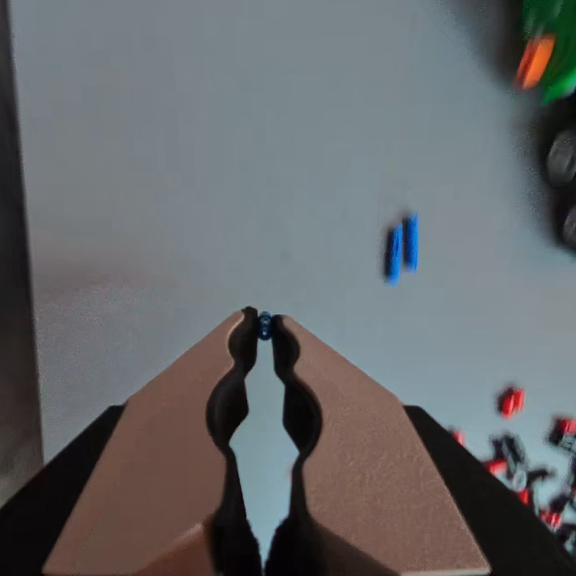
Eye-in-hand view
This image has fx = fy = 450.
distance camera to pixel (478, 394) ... 9 in
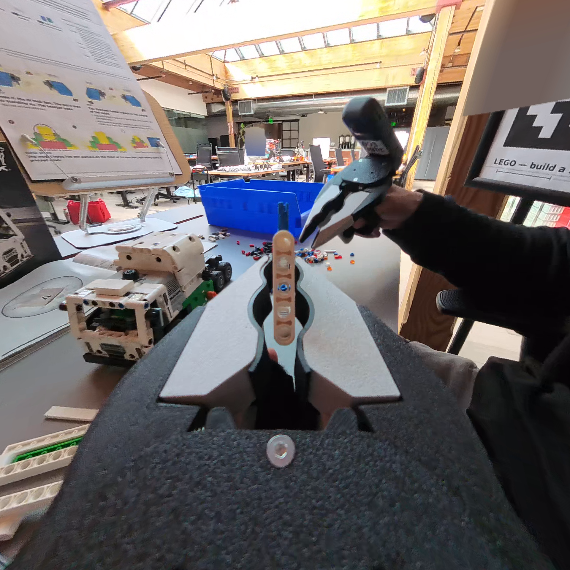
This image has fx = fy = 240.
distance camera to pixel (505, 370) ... 13 in
